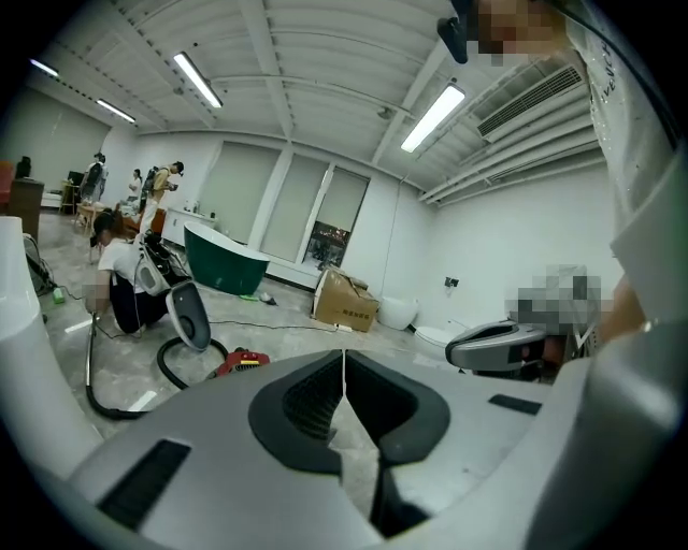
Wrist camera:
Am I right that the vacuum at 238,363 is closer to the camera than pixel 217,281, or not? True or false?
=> True
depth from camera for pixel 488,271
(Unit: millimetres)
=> Somewhere near 1594 mm.
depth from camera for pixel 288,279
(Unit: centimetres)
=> Somewhere near 300.4 cm.
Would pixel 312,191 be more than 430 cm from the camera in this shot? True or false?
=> False
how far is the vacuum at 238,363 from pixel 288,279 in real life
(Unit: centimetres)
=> Best guess: 267.1 cm.
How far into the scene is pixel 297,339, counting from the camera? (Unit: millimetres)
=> Depth: 1385 mm.
